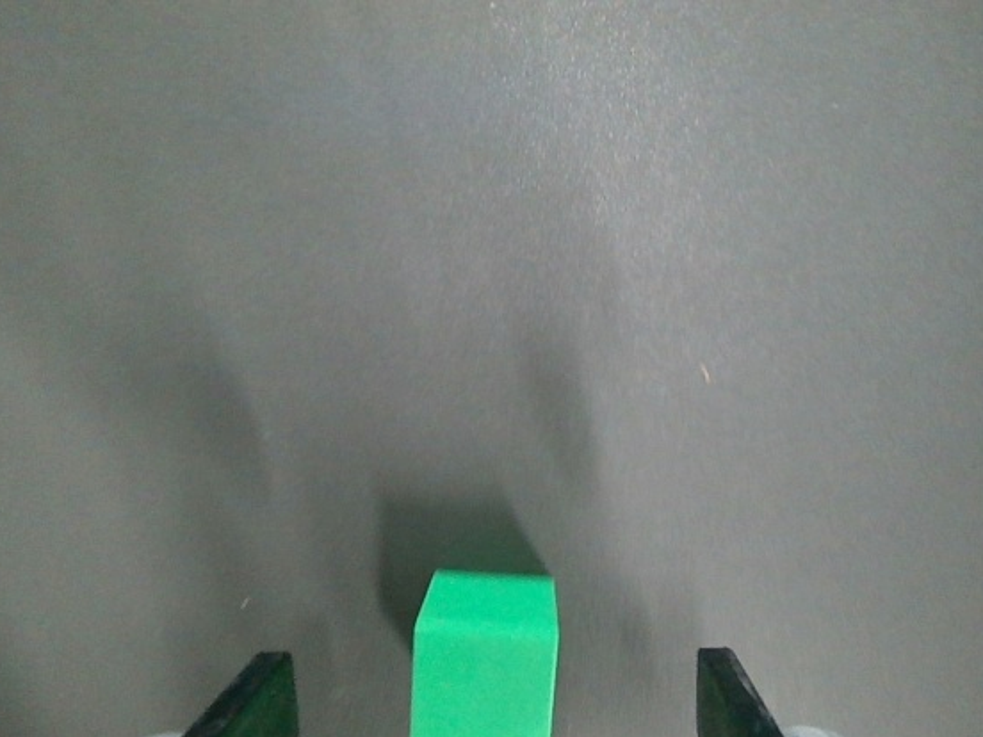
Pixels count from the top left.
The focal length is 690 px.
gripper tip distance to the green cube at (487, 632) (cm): 1.5
